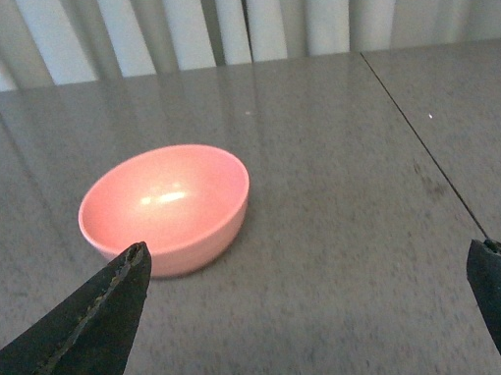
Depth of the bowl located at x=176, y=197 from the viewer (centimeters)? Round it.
approximately 38 cm
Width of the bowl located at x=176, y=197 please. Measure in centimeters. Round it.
approximately 13 cm
